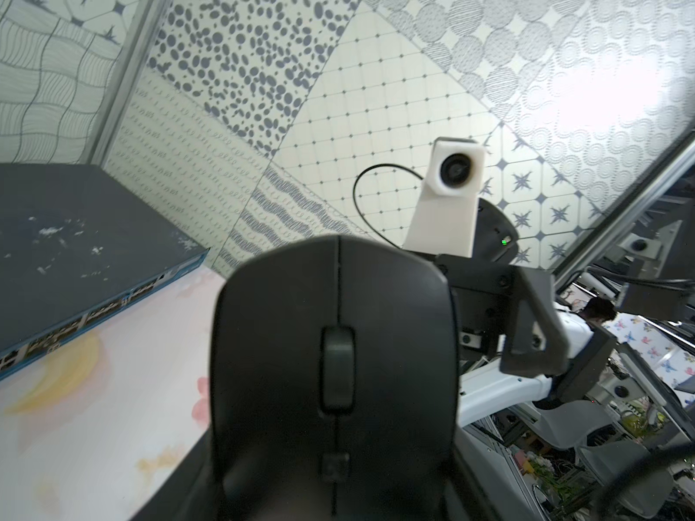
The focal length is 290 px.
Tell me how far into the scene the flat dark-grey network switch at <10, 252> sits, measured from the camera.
about 13.3 inches
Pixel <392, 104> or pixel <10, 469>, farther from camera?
pixel <392, 104>
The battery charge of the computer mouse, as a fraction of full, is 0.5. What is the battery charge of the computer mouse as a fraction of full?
The battery charge of the mouse is 0.5 of full.
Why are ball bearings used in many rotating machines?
They reduce friction between the moving parts so that they turn more smoothly.
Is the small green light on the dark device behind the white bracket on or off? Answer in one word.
On
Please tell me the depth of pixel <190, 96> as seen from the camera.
about 24.5 inches
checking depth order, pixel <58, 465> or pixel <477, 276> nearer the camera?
pixel <477, 276>
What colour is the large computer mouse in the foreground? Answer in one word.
Black
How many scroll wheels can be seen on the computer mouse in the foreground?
There is one scroll wheel on the mouse.
